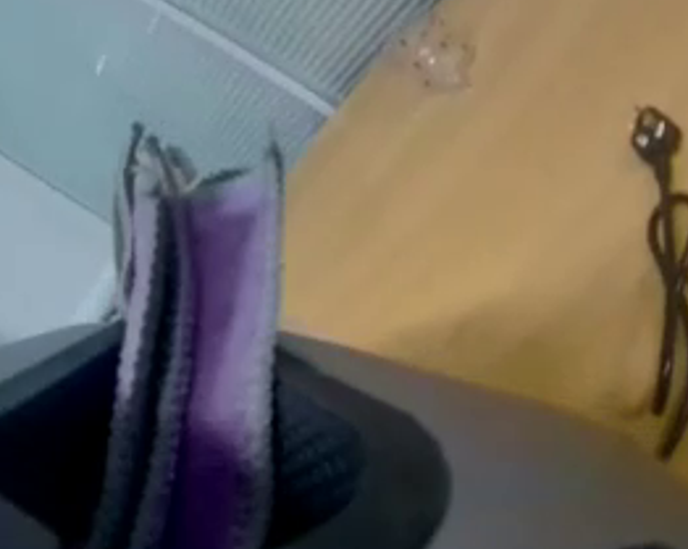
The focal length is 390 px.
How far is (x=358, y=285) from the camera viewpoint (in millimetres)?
511

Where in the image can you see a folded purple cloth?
(190,455)

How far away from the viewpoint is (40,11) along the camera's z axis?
2.115 feet

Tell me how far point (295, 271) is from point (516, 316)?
403mm

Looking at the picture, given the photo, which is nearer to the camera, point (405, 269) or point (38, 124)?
point (405, 269)

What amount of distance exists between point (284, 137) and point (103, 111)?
1.849 feet

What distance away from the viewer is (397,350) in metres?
0.409

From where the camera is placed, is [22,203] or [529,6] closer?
[529,6]

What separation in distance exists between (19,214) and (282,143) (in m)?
1.229

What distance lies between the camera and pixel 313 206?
0.734m

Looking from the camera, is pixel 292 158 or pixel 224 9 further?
pixel 292 158

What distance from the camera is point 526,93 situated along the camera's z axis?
0.395 m

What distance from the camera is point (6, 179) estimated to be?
1263 mm

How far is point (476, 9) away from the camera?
523mm

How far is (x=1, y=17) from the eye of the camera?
64.7 cm

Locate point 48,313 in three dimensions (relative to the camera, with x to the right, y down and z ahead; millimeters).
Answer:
(-1139, 245, 1361)

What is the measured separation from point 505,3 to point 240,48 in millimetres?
545

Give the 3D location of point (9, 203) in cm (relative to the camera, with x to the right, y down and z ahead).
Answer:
(-137.6, -20.1, 127.0)
